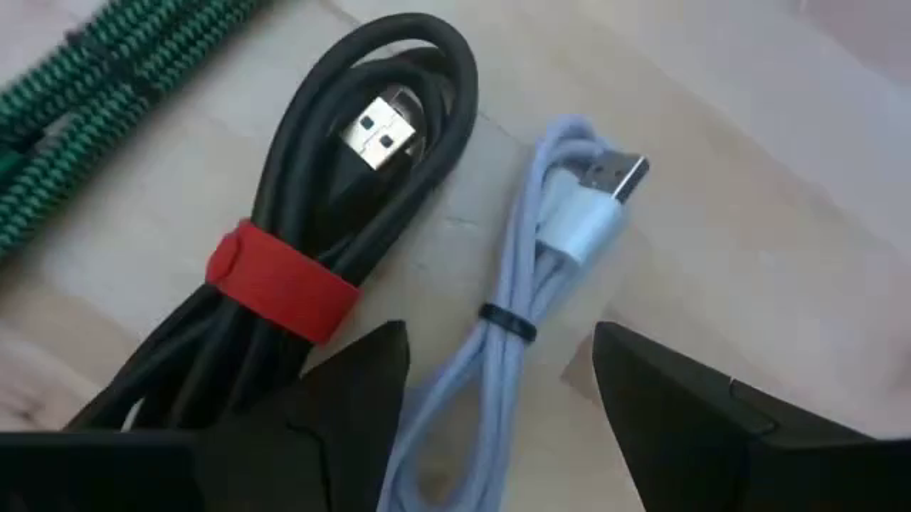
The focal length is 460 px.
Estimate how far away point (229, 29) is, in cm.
11.2
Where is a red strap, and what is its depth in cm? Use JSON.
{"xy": [285, 278], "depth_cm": 8.7}
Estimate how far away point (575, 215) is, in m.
0.102
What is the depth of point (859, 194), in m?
0.134
